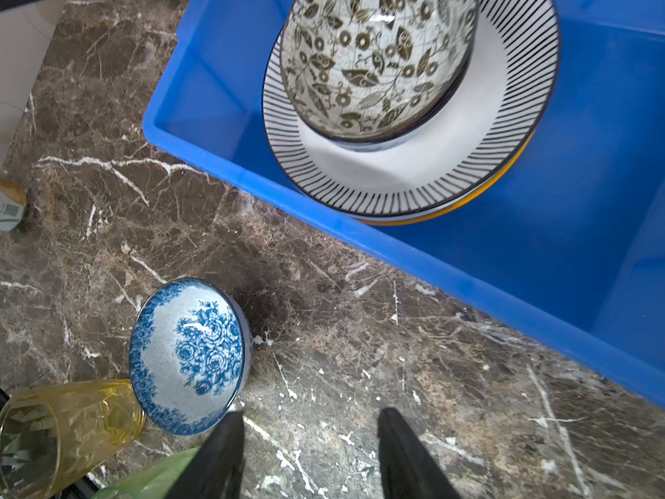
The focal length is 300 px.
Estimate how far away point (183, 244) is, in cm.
32.6
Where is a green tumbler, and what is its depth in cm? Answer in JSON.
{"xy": [136, 489], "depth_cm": 20.7}
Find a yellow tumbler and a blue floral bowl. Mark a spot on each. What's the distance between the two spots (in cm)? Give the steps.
Yellow tumbler: at (64, 434), depth ~ 23.2 cm
Blue floral bowl: at (189, 357), depth ~ 28.7 cm
Difference in the image plane ~ 8.5 cm
Depth difference = 28.7 - 23.2 = 5.5 cm
Straight-line distance = sqrt(difference in the image plane**2 + depth difference**2) = sqrt(8.5**2 + 5.5**2) = 10.1 cm
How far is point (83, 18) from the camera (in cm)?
43.4
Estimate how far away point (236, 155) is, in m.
0.311
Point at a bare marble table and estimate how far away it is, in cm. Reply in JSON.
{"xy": [346, 316], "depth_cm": 26.0}
